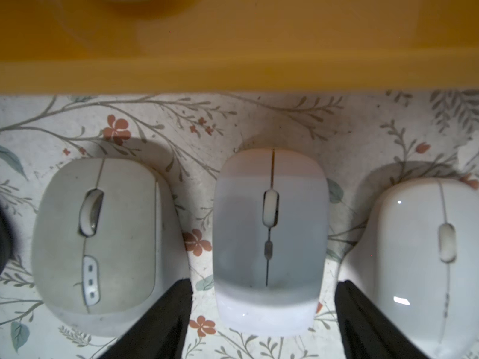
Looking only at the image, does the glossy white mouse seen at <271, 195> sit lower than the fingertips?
No.
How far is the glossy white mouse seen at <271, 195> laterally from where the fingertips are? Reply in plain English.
0.2 cm right, approximately.
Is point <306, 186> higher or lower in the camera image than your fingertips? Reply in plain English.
Point <306, 186> is higher in the camera image.
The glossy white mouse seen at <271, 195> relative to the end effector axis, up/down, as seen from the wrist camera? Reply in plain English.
I'd say 3.9 cm up.
